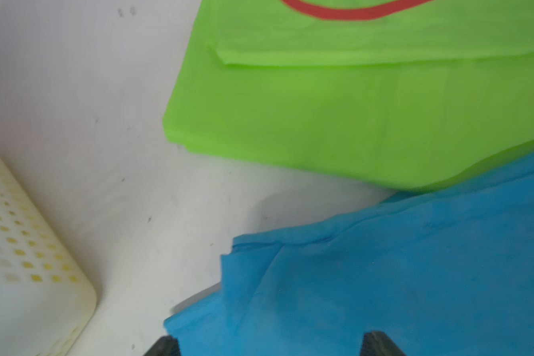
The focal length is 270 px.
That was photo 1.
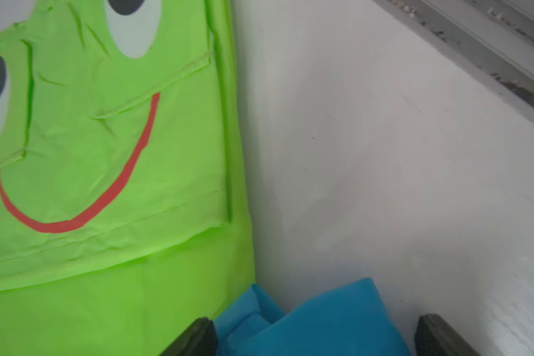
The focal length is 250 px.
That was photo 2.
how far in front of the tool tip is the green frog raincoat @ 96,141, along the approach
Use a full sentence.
Moving straight along its axis, the tool tip reaches the level of the green frog raincoat @ 96,141 after 71 mm.
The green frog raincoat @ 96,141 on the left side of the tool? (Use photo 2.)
Yes.
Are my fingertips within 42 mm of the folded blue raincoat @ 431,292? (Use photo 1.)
No.
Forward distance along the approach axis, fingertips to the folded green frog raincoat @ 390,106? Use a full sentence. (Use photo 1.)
Depth-wise, along the approach, the folded green frog raincoat @ 390,106 lies in front of the fingers by 81 mm.
